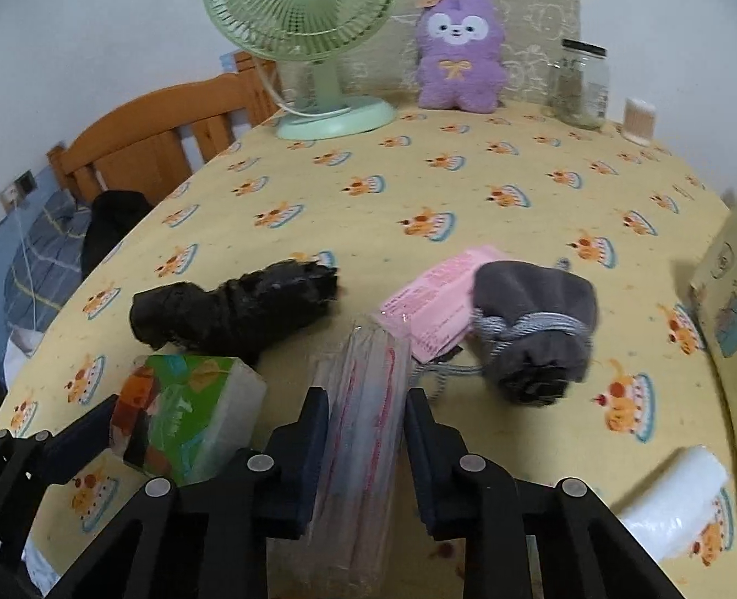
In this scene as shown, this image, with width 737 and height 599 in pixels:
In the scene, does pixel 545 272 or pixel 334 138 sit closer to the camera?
pixel 545 272

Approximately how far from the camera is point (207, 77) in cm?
55.4

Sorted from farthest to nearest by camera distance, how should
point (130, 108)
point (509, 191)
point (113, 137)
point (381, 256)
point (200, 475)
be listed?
point (113, 137) > point (130, 108) > point (509, 191) > point (381, 256) > point (200, 475)

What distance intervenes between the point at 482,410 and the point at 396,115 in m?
0.438

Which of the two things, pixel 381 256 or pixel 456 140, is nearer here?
pixel 381 256

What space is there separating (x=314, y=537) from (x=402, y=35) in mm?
654

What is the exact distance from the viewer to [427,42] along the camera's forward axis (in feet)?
1.322

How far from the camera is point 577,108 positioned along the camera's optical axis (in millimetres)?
379

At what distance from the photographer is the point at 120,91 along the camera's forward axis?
22.66 inches

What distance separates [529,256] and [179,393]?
0.198 metres

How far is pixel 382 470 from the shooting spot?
0.098 m

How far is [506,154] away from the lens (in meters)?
0.309

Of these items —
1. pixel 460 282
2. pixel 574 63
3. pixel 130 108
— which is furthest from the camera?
pixel 130 108

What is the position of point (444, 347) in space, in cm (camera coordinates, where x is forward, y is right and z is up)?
(14.6, 3.3, -2.1)

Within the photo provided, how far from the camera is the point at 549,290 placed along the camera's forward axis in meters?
0.118

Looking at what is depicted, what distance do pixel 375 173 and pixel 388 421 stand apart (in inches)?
9.55

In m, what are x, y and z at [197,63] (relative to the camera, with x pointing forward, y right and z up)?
(0.529, -0.361, 0.512)

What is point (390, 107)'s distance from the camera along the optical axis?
17.16 inches

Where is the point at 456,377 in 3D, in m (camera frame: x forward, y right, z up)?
(0.141, 0.038, -0.033)

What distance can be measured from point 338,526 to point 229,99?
733 mm

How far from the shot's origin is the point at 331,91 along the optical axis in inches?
15.96

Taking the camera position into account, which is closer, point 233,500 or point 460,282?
point 233,500

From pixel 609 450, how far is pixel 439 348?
0.294 feet
